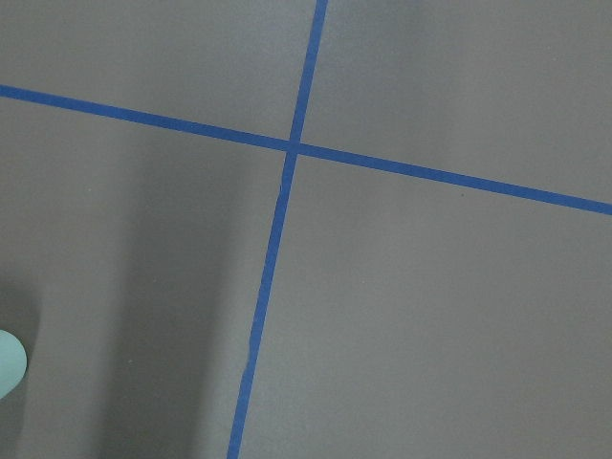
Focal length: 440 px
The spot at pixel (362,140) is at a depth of 0.404 m.
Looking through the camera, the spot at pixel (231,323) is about 0.395 m away.
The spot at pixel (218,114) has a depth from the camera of 0.399 m.
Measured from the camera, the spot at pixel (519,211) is 0.410 m away.
